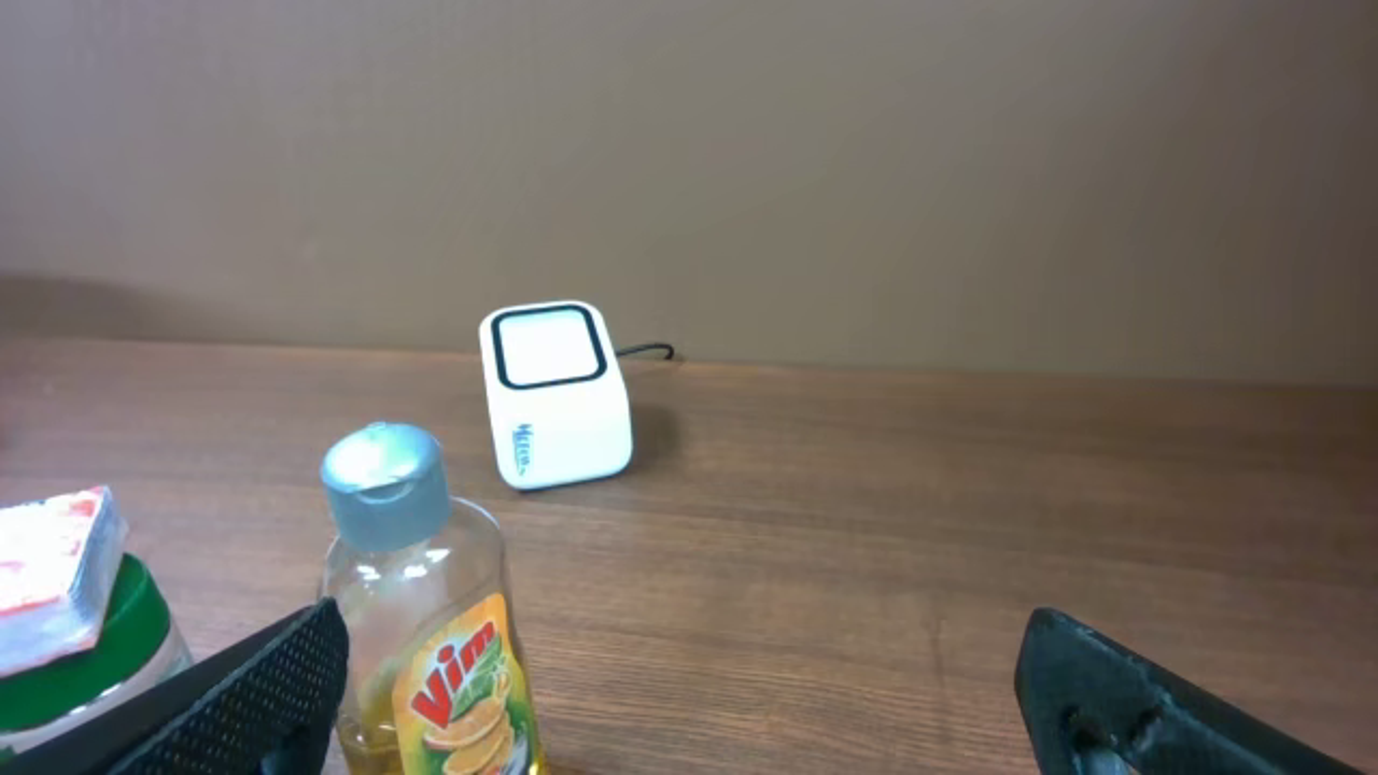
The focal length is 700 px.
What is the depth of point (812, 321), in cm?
61.3
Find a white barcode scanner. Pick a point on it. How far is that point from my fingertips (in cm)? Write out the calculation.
Where the fingertips would meet: pixel (680, 642), depth ≈ 9.5 cm
White barcode scanner: pixel (552, 375), depth ≈ 46.4 cm
Forward = object depth − fingertip depth = 46.4 − 9.5 = 36.9 cm
Right of the fingertips ≈ -8.6 cm
Down from the fingertips ≈ -4.2 cm
Distance = √(forward² + right² + down²) = √(36.9² + (-8.6)² + (-4.2)²) = 38.1 cm
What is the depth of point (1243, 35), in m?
0.472
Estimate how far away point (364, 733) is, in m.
0.214
